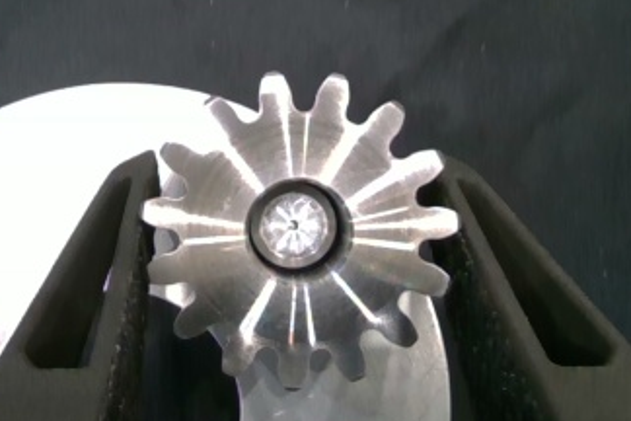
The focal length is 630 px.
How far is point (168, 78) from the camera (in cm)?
13.8
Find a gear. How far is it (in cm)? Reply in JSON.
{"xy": [300, 223], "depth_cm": 9.7}
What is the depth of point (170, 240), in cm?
10.3
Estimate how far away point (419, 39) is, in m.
0.134
